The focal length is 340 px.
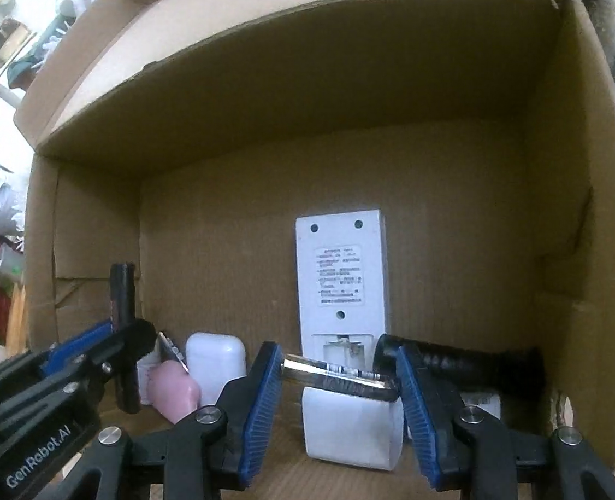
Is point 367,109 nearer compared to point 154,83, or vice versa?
point 154,83

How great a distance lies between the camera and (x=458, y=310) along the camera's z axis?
0.517 feet

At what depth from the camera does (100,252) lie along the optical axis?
21.1 centimetres

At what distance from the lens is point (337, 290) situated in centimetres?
16.4

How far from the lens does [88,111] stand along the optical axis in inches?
5.20

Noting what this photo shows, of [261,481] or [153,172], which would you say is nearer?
[261,481]

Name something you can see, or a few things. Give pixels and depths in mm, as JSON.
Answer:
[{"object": "battery", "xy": [342, 376], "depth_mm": 119}, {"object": "white case", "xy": [216, 359], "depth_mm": 195}, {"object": "dark cylinder", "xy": [481, 361], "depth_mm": 136}]

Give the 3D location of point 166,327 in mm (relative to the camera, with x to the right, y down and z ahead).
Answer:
(-107, 56, 233)

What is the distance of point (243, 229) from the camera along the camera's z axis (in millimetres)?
210

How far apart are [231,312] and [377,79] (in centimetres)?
15.9

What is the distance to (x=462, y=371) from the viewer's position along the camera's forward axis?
0.444ft

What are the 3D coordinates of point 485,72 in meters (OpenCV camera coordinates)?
(0.072, -0.076, 0.113)

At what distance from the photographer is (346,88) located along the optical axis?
0.14 meters

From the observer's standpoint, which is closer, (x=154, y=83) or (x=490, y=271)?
(x=154, y=83)

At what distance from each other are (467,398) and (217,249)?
0.17 meters

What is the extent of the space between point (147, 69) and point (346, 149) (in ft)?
0.38

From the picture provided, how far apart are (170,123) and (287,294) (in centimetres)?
11.8

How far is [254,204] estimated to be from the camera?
0.21m
